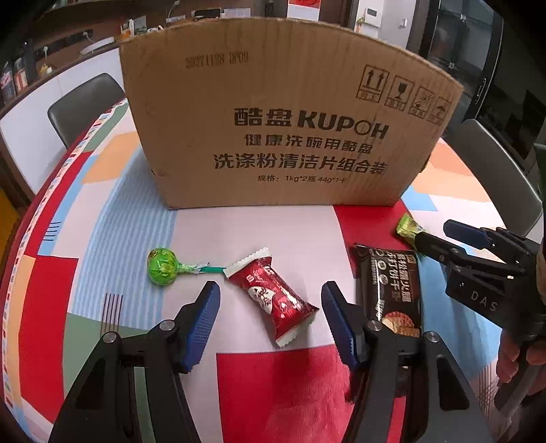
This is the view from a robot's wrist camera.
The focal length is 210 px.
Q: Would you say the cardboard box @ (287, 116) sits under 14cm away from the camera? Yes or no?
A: yes
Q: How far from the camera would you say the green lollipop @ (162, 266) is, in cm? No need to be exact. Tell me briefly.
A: The depth is 12cm.
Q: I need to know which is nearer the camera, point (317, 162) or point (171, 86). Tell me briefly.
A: Looks like point (171, 86).
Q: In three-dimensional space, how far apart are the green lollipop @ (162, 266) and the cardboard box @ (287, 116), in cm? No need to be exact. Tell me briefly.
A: I get 12cm.
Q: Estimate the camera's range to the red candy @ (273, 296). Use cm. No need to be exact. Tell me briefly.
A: The red candy @ (273, 296) sits about 12cm away.
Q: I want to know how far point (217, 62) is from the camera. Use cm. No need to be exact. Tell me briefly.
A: Close to 8cm.
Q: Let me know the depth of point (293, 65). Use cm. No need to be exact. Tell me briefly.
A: Looks like 8cm.
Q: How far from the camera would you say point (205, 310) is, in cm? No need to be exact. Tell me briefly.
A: I'd say 9cm.
